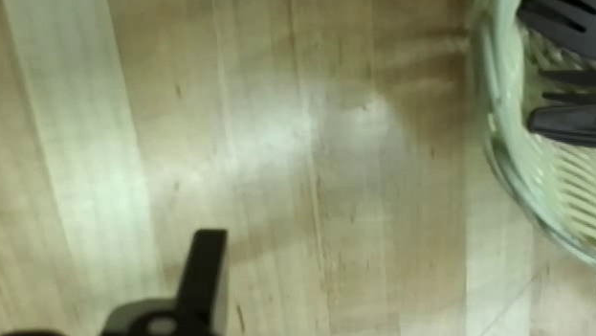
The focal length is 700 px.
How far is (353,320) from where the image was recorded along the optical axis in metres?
0.249

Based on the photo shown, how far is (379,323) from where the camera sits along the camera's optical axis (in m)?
0.253

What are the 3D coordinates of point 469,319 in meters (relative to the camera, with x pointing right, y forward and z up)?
(0.064, 0.262, -0.057)

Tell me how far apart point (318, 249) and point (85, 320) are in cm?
7.9

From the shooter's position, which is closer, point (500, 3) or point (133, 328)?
point (133, 328)

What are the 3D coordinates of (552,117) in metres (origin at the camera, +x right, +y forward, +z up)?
(0.074, 0.204, 0.015)

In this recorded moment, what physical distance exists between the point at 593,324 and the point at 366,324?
0.317 feet

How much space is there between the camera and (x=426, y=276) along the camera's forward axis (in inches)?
9.85

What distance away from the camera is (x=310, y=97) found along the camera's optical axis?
216 mm

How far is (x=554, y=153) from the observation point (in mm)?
213

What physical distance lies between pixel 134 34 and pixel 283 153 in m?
0.058

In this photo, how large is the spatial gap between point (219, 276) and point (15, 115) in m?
0.098

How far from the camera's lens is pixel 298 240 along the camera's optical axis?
0.233 meters

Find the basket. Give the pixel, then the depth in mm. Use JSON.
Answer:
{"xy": [505, 126], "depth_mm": 172}

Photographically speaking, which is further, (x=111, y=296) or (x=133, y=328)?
(x=111, y=296)

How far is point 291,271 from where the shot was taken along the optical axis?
236 millimetres

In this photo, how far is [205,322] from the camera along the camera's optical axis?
0.394 feet
